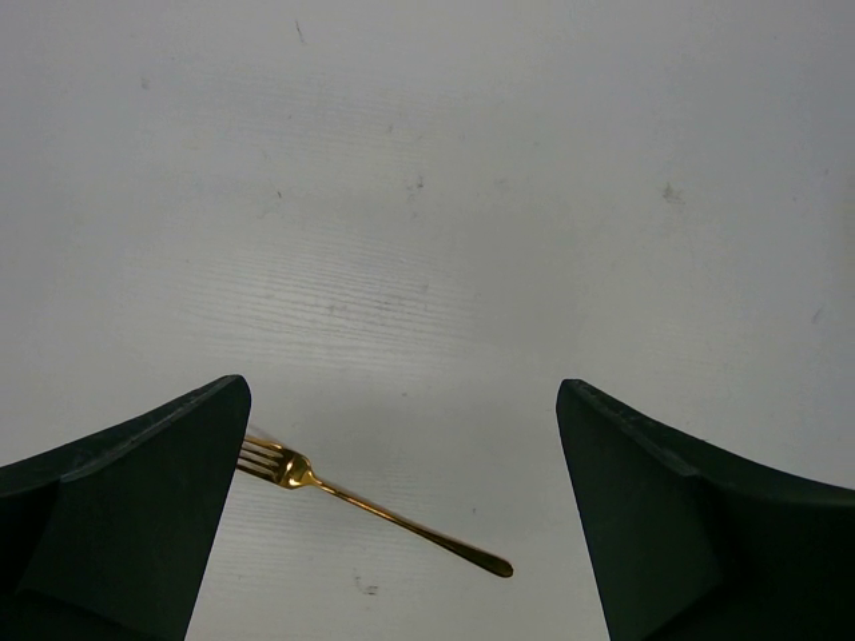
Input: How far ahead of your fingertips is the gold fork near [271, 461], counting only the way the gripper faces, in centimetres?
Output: 6.5 centimetres
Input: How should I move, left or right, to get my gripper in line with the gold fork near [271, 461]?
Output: left
